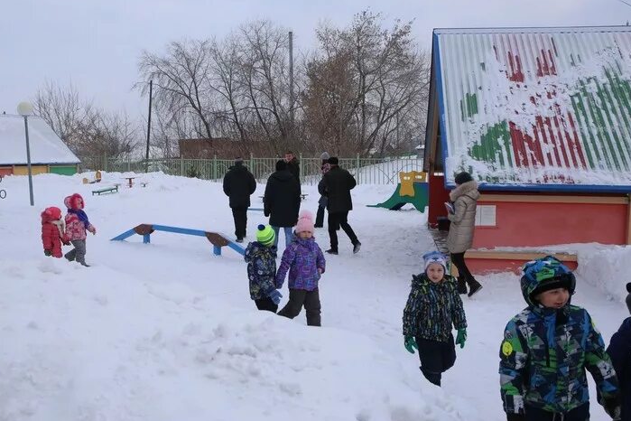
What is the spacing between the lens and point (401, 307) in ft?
23.8

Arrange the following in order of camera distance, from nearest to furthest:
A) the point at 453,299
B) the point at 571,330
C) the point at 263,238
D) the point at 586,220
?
the point at 571,330, the point at 453,299, the point at 263,238, the point at 586,220

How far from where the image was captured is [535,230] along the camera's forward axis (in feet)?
26.9

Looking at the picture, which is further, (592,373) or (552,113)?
(552,113)

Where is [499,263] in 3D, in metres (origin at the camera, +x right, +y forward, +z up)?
(2.67, 8.22, -0.77)

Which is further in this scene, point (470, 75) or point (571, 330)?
point (470, 75)

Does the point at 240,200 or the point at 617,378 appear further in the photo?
the point at 240,200

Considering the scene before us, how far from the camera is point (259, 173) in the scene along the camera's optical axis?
94.9 ft

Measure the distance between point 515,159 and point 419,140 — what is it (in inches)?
1215

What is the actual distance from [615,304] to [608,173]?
1.97 metres

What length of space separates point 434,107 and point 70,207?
25.3ft

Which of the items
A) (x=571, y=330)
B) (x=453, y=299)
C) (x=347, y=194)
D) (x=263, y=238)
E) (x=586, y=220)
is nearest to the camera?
(x=571, y=330)

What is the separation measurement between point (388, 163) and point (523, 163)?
18.4m

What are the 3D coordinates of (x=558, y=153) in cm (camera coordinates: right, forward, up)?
(354, 824, 84)

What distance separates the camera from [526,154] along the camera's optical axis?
27.1ft

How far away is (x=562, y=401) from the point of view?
304 cm

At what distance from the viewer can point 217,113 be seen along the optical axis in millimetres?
38149

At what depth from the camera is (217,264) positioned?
9.12 meters

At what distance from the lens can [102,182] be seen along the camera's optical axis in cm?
2424

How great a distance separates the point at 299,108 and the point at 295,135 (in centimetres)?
183

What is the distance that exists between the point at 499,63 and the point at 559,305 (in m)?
7.52

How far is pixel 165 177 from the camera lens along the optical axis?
21674 millimetres

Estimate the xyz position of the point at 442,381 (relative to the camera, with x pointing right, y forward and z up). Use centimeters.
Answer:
(115, 512, -155)
